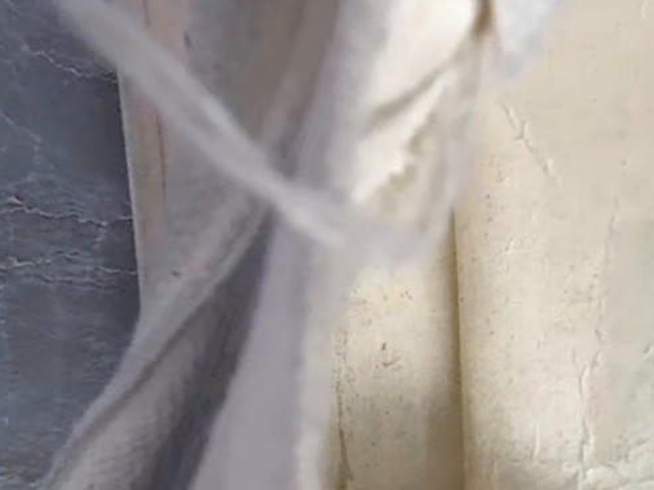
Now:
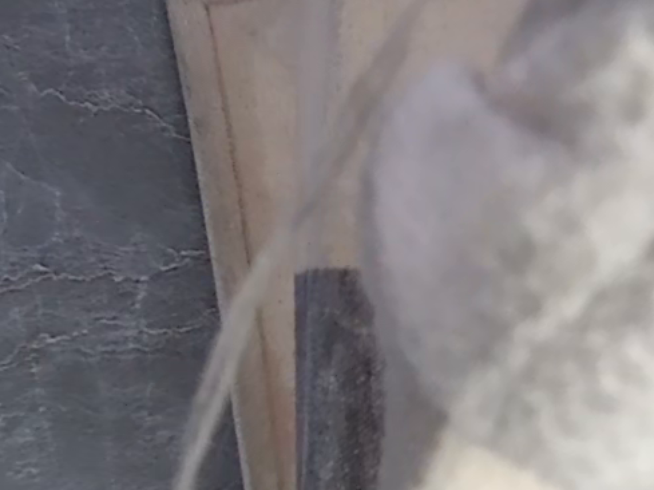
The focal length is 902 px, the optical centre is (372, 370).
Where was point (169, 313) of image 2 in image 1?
[123, 257]
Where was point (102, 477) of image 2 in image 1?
[48, 388]
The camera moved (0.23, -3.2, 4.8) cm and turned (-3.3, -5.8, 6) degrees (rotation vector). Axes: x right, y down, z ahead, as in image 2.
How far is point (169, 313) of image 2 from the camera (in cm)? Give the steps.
Same point in image 1: (123, 257)
Lens distortion: small, but non-square pixels can throw off triangulation
Depth ≈ 27.9 cm
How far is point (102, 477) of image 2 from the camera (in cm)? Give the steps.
Same point in image 1: (48, 388)
Lens distortion: small, but non-square pixels can throw off triangulation
Depth ≈ 27.0 cm
